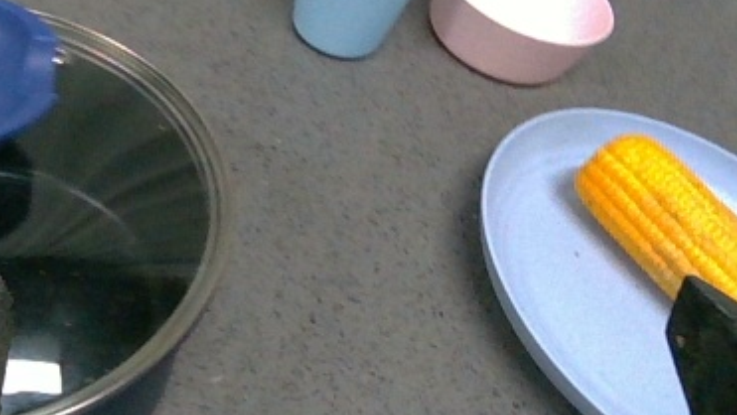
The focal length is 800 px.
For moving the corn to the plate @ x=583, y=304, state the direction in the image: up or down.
down
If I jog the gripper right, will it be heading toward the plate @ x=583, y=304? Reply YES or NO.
YES
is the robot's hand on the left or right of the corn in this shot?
left
